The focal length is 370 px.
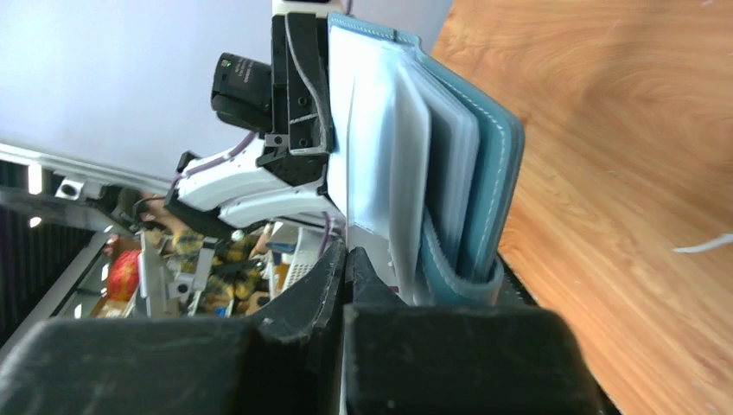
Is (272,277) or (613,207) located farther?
(272,277)

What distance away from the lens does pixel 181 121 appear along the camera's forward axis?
73.3 centimetres

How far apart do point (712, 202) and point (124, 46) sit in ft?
2.678

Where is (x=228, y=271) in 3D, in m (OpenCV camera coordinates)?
(-0.533, 0.264, 1.470)

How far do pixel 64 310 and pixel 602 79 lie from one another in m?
5.271

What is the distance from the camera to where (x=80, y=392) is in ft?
0.096

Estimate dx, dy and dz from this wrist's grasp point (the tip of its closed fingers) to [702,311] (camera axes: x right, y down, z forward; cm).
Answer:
(19.4, 4.1, 5.4)

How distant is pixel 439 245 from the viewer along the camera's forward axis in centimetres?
10.6

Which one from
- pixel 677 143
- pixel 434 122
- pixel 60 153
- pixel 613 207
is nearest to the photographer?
pixel 434 122

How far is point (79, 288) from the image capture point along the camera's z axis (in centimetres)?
427.3

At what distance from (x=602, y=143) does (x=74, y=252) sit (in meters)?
5.608

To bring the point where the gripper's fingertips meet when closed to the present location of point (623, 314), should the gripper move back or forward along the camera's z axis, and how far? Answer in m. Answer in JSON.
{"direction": "forward", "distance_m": 0.093}

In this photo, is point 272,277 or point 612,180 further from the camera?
point 272,277

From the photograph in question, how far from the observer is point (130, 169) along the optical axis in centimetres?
77.1

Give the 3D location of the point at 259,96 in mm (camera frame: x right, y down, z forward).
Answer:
(-95, -100, 340)

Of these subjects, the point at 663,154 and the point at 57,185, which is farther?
the point at 57,185

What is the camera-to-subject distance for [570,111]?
32.8 centimetres

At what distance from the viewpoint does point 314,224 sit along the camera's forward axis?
35.03 inches

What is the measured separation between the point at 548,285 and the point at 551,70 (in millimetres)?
210

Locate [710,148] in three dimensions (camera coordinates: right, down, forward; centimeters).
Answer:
(20.8, -3.4, 21.9)

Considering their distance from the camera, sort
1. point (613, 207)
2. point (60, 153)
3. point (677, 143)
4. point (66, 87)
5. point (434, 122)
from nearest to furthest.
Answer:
point (434, 122), point (677, 143), point (613, 207), point (66, 87), point (60, 153)

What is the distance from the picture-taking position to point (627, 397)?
228 millimetres

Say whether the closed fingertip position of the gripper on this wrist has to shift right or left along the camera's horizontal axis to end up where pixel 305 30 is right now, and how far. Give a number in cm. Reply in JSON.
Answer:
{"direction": "left", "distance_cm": 3.4}

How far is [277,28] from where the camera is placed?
0.267 metres

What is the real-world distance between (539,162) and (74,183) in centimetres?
84.3

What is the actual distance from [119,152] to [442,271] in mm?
839

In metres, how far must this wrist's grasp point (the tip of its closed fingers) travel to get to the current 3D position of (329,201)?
0.351
